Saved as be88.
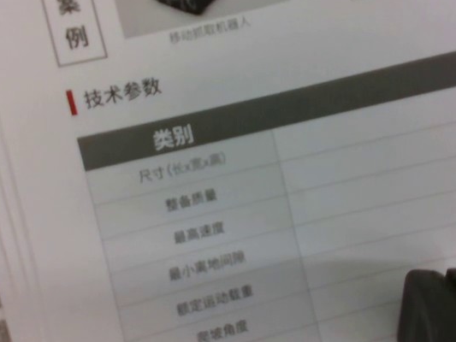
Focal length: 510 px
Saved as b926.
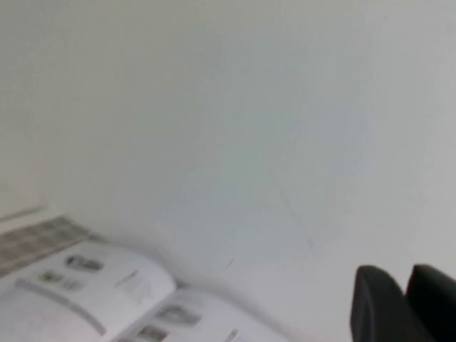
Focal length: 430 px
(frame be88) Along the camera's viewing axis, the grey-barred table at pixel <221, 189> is 13 cm out.
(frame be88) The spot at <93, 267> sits 13 cm from the camera.
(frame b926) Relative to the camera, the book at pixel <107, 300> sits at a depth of 63 cm.
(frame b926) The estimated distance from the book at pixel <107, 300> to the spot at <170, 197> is 17 cm.
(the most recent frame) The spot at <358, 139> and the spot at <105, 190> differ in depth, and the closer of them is the spot at <358, 139>.
